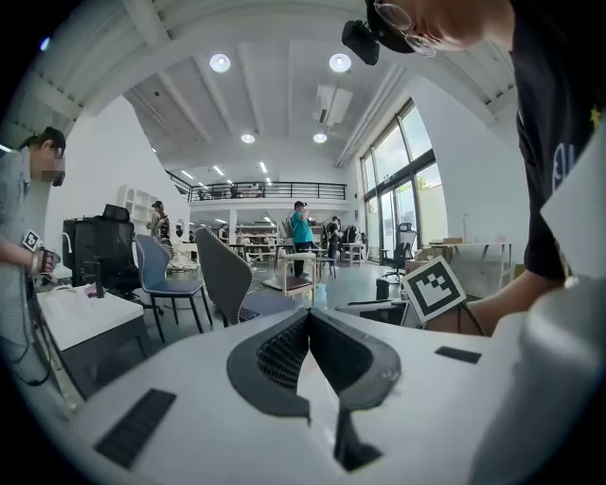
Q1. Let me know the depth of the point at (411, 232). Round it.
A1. 234 cm

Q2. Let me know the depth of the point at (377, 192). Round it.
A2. 429 cm

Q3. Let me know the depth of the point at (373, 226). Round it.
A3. 475 cm

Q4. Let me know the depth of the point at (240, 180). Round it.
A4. 597 cm

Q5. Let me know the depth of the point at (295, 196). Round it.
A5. 582 cm

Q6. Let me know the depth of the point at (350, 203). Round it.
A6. 575 cm

